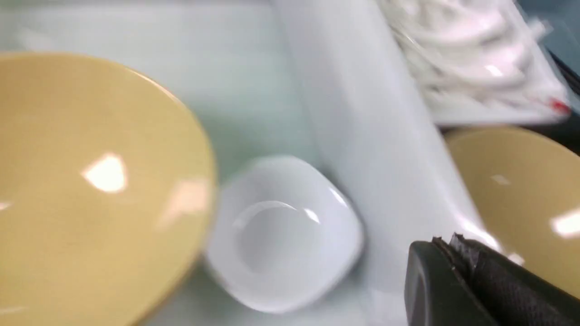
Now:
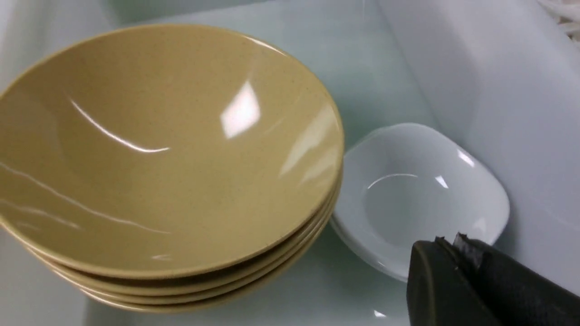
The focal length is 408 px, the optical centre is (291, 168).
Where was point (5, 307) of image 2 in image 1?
out of view
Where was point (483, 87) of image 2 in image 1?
[351, 128]
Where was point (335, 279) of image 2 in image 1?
[205, 312]
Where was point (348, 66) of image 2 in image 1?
[232, 78]
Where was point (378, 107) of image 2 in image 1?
[259, 126]
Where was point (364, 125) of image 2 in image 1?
[244, 146]
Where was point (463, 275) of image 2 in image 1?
on the gripper
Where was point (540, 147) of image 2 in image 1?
[390, 196]
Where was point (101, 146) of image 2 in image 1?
out of view
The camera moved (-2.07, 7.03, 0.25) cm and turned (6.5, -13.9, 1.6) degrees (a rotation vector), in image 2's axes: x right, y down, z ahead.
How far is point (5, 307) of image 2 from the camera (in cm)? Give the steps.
Same point in image 1: out of view, so can't triangulate
Estimated depth ≈ 27.6 cm
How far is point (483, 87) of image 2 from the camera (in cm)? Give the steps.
Same point in image 1: (351, 128)
Lens distortion: small
Corrected for the turn = (351, 128) rotated by (-6.5, 13.9, -1.6) degrees = (457, 170)
Parallax in y = 170 − 87 = 83 px
Pixels from centre = 170 − 168 = 2 px
Depth = (focal length × move down − pixels from centre × move ahead) ÷ parallax = (408 × 7.03 − 2 × 0.25) ÷ 83 = (2868.24 − 0.5) ÷ 83 = 2867.74 ÷ 83 = 34.6 cm
